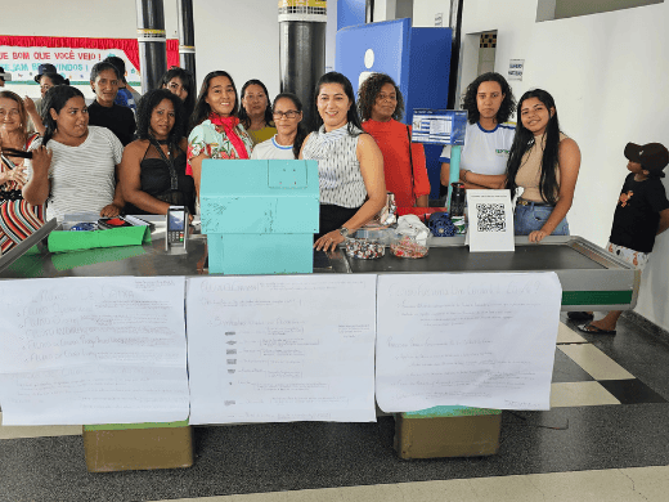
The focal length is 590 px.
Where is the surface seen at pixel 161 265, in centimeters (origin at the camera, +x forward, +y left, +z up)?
(219, 65, -6)

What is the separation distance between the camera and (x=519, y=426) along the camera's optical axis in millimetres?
2712

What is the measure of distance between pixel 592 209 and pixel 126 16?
12.6 m

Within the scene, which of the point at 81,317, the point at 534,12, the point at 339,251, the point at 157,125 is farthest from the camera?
the point at 534,12

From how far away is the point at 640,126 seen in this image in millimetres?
3797

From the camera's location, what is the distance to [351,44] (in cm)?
672

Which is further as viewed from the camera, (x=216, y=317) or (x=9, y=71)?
(x=9, y=71)

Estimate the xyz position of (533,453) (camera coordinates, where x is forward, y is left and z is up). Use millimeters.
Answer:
(2524, -840, -858)

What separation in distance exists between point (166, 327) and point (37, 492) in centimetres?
85

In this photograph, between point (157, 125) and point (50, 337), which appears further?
point (157, 125)

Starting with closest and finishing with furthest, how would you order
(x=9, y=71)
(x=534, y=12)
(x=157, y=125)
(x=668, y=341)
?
(x=157, y=125), (x=668, y=341), (x=534, y=12), (x=9, y=71)

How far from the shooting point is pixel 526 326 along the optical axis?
7.25ft

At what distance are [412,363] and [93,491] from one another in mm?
1301

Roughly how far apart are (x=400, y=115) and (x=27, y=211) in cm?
226

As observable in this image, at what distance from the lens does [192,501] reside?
2.17 m

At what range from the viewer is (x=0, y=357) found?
201cm

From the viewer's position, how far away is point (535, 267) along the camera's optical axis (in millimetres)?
2289

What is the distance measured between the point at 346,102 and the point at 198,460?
1.63 metres

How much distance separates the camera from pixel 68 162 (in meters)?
2.86

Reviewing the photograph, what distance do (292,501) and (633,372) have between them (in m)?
2.14

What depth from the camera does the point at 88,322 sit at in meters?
2.01

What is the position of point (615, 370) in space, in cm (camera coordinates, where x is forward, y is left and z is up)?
(334, -156, -66)
